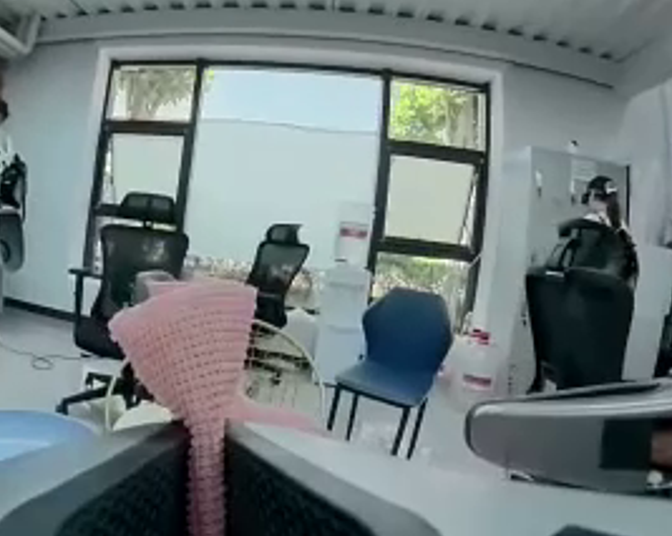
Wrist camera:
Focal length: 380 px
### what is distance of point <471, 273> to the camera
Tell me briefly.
3.32 metres, roughly.

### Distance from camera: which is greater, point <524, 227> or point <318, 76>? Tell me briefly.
Point <318, 76>, by depth.

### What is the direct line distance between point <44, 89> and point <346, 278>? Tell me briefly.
approx 3.11 metres

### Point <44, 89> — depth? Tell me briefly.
Maybe 2.50 metres.

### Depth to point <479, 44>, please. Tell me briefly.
Maybe 2.88 metres.

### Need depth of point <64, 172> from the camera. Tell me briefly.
2.60 metres or so.

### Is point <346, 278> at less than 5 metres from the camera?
Yes

